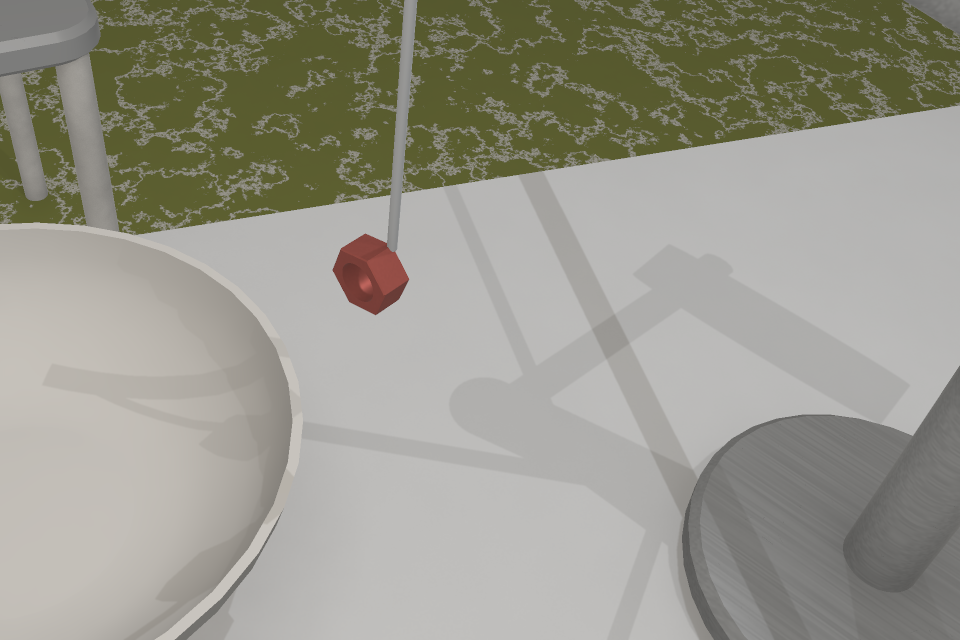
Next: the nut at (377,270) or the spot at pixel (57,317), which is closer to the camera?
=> the nut at (377,270)
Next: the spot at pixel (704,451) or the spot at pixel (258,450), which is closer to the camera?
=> the spot at pixel (258,450)
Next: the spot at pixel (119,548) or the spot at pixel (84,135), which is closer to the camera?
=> the spot at pixel (119,548)
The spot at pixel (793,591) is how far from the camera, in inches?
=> 12.5 inches
